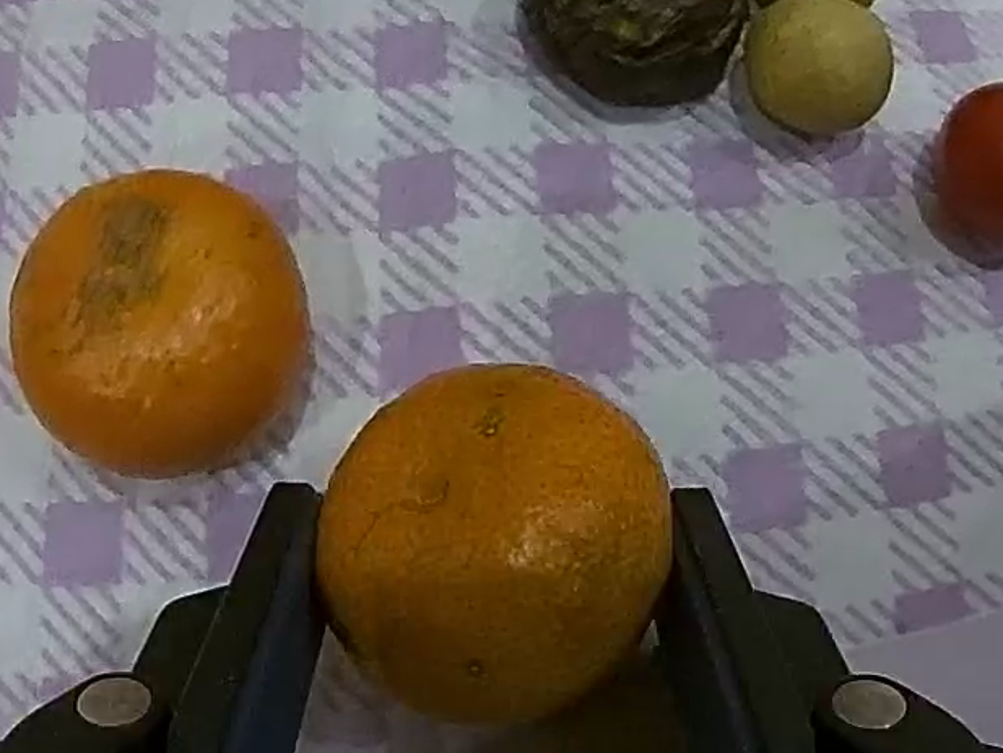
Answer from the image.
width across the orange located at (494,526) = 3.8 centimetres
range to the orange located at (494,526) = 9.8 centimetres
